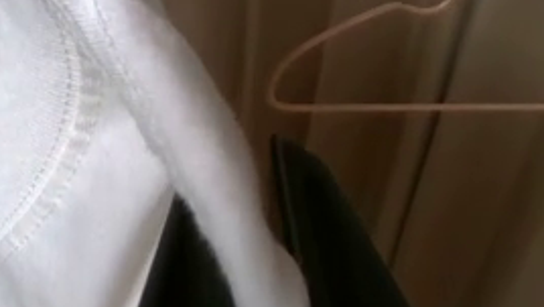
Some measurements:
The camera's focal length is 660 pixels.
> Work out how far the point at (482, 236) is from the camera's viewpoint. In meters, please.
1.109
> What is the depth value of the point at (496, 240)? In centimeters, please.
109.1
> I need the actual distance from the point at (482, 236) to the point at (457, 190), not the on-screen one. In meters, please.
0.092
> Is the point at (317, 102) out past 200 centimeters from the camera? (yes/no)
No
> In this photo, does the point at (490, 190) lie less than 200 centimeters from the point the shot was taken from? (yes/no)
Yes
